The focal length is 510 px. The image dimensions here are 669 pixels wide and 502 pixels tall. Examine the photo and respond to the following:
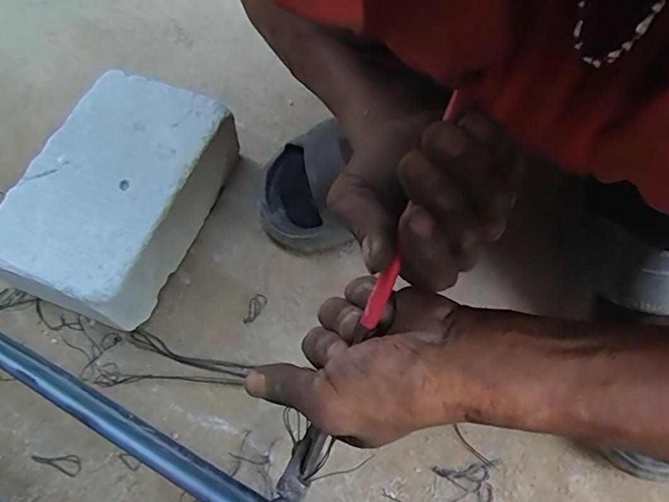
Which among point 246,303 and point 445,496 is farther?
point 246,303

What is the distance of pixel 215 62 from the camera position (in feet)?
1.820

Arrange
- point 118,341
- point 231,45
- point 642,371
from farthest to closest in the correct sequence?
1. point 231,45
2. point 118,341
3. point 642,371

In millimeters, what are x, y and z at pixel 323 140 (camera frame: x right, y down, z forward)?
(-10, -97, 445)

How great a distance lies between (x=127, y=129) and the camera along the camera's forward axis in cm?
41.3

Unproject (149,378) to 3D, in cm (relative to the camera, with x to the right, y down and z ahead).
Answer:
(-14.6, 10.0, 39.6)

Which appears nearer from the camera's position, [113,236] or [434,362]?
[434,362]

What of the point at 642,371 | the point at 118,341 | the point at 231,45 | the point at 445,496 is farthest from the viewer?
the point at 231,45

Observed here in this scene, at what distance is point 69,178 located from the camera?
392mm

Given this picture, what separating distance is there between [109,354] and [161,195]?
0.136 metres

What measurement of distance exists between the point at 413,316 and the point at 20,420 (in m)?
0.327

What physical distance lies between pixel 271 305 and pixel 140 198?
0.447 feet

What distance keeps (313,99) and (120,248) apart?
262 mm

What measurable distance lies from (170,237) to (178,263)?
0.036 meters

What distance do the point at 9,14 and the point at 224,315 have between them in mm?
465

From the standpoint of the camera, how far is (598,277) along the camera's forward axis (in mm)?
404

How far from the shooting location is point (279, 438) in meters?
0.378

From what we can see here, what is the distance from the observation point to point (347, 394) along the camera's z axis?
204 mm

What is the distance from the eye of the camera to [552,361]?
0.202 metres

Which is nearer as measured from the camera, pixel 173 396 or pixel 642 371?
pixel 642 371

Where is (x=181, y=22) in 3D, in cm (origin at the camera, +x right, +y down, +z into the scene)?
(-17.8, -26.5, 58.2)

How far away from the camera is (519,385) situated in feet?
0.649

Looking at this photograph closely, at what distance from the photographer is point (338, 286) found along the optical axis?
438mm
